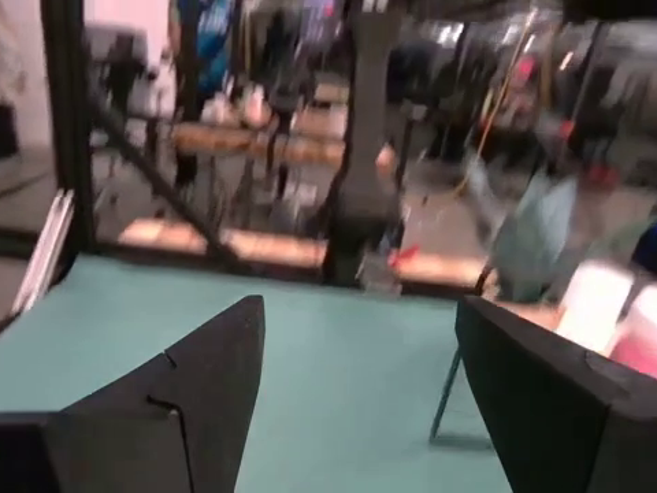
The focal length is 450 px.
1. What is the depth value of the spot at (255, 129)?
183.0 cm
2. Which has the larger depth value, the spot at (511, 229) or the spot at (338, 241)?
the spot at (338, 241)
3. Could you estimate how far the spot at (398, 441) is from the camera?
40.4 cm
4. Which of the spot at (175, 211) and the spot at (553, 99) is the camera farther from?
the spot at (553, 99)
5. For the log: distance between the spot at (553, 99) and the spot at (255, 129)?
313.7 cm
